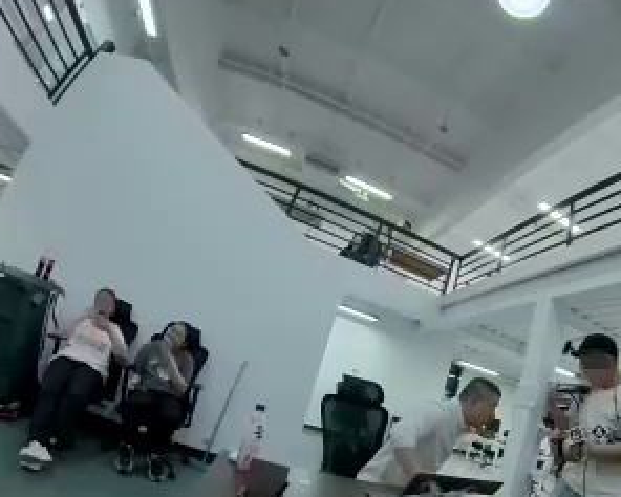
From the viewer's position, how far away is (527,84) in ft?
14.596

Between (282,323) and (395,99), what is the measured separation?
16.967 ft

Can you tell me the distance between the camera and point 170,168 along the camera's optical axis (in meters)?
3.519

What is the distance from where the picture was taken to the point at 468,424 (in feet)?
3.858

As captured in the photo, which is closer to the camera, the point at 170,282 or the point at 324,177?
the point at 170,282

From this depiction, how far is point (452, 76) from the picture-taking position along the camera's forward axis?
5.184 metres

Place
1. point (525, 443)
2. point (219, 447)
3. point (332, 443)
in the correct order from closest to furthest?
1. point (332, 443)
2. point (525, 443)
3. point (219, 447)

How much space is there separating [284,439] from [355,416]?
1.319 meters

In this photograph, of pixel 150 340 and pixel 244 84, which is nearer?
pixel 150 340

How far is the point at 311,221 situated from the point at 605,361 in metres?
4.993

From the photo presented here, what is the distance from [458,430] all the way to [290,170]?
839.3 centimetres

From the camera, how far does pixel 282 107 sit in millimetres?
7780

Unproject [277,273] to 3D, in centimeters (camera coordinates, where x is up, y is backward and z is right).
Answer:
(-24.3, -331.3, -32.4)

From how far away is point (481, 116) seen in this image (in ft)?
17.911

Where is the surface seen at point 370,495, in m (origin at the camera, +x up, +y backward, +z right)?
(-0.801, -0.832, 0.138)

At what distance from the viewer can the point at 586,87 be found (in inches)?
135.53

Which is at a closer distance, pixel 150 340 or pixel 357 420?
pixel 357 420

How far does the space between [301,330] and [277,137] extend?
6.708 meters

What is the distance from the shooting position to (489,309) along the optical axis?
3.335 meters

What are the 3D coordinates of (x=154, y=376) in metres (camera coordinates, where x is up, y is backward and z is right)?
(-0.916, -2.462, -1.289)

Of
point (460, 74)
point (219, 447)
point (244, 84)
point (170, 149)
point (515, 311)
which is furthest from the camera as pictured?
point (244, 84)

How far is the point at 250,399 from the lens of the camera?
2850mm

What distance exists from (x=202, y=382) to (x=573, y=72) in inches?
250.34
